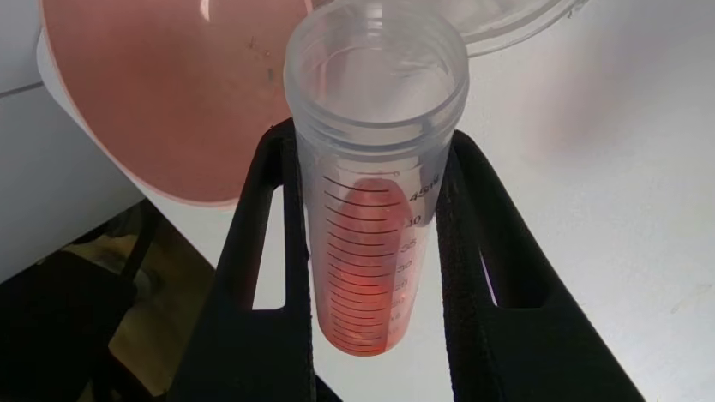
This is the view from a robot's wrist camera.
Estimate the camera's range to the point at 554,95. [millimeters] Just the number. 239
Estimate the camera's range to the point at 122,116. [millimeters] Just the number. 269
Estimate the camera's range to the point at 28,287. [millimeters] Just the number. 1055
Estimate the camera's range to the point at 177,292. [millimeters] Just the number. 1645
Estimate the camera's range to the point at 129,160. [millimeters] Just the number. 260
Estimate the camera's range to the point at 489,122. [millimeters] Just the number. 257
